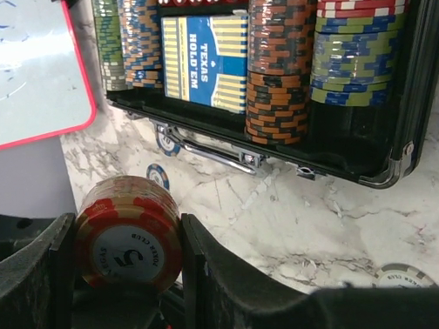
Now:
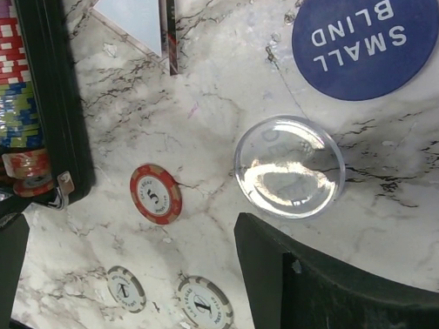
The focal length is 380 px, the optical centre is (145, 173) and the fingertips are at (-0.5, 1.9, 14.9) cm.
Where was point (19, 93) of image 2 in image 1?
[383, 31]
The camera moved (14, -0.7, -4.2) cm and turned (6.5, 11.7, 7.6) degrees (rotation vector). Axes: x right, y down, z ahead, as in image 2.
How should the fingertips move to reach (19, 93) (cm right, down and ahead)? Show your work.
Same point in image 1: (383, 31)
Lens distortion: small
With the camera's turn undone = (383, 31) rotated by (-6.5, -11.7, -7.6) degrees = (265, 67)
Parallax in x = 265 − 19 = 246 px
Pixels from centre = 265 − 145 = 120 px
Depth = (focal length × move right − pixels from centre × move ahead) / parallax = (380 × 14 − 120 × (-4.2)) / 246 = (5320 − (-504)) / 246 = 5824 / 246 = 23.7 cm
Right of the camera = (x − centre x) × depth / focal length = (19 − 145) × 23.7 / 380 = -7.9 cm
Down from the camera = (y − centre y) × depth / focal length = (93 − 173) × 23.7 / 380 = -5.0 cm
From the fingertips = (right, down, depth) − fingertips = (-7.9, -5.0, 23.7) − (-0.5, 1.9, 14.9) = (-7.4, -6.9, 8.8) cm
Would closing now pinch that exact spot? no
